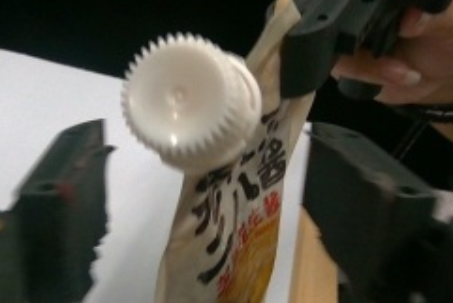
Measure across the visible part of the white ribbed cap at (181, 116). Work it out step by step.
Physical size: about 3.0 cm
Opposite edges: (158, 156), (221, 51)
Size in pixels = sqrt((221 - 158)^2 + (156 - 51)^2) = 122 px
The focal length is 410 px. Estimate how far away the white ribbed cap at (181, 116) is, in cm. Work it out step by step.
Distance = focal length * physical size / size in pixels = 410 * 3.0 / 122 = 10.1 cm
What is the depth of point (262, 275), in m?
0.15
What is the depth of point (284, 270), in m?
0.32
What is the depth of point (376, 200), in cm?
7.6
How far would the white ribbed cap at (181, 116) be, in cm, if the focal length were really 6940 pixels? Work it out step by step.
Distance = focal length * physical size / size in pixels = 6940 * 3.0 / 122 = 170.7 cm
